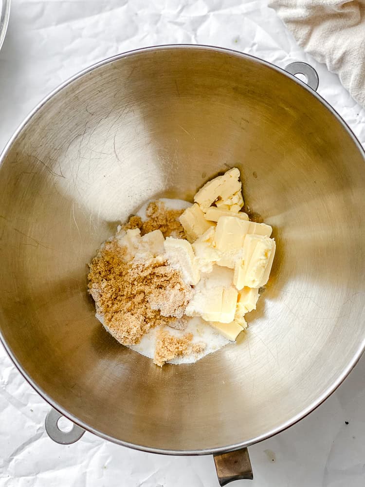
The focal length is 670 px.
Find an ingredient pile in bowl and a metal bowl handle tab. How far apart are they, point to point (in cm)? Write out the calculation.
Ingredient pile in bowl: at (183, 274), depth ≈ 44.5 cm
Metal bowl handle tab: at (60, 433), depth ≈ 42.9 cm
Difference in the image plane ≈ 12.9 cm
Depth difference = 44.5 - 42.9 = 1.6 cm
Straight-line distance = sqrt(difference in the image plane^2 + depth difference^2) = sqrt(12.9^2 + 1.6^2) = 13.0 cm
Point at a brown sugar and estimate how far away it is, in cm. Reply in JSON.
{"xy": [135, 292], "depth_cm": 44.0}
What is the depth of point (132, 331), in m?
0.432
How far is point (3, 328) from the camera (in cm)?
39.4
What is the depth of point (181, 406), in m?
0.427
